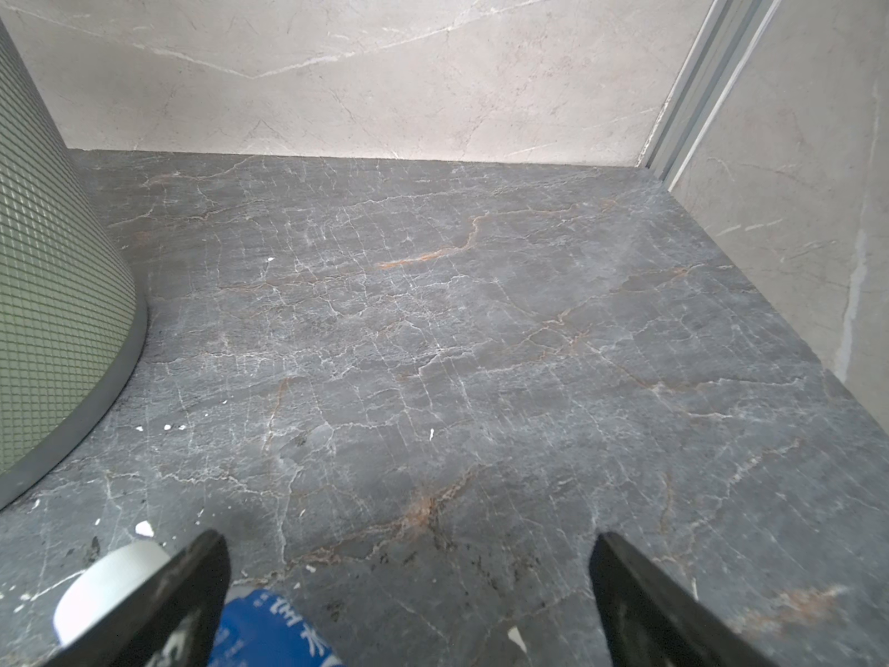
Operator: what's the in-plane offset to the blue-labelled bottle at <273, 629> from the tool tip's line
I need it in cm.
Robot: Left 3.7 centimeters / down 2.6 centimeters.
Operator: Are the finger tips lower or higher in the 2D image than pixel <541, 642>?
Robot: Higher.
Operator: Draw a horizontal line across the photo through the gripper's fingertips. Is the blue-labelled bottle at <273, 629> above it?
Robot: No.
